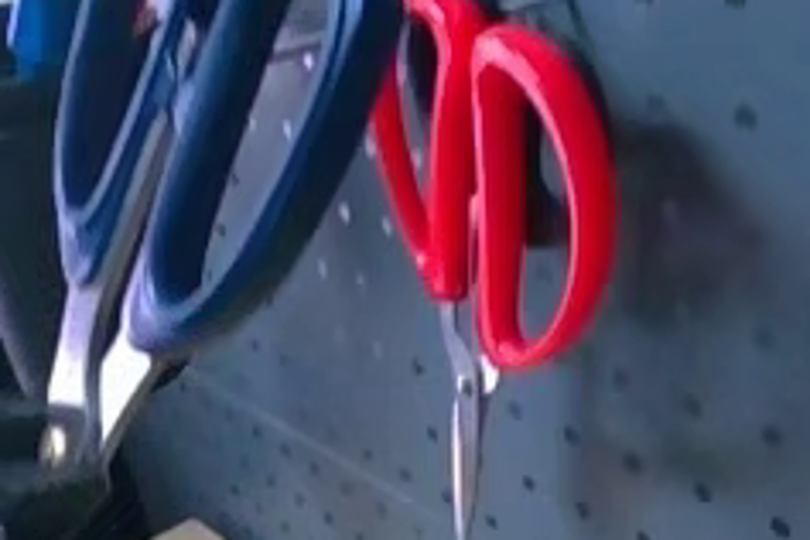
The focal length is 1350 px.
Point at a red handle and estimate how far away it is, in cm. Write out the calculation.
Location: (524, 73)
Opposite edges: (538, 34), (548, 355)
Size in pixels = √((548 − 538)² + (355 − 34)²) = 321 px
Real size ≈ 6.5 cm
Depth = focal length × real size / size in pixels = 1350 × 6.5 / 321 = 27.3 cm
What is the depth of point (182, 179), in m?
0.207
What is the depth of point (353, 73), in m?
0.185
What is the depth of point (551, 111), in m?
0.250
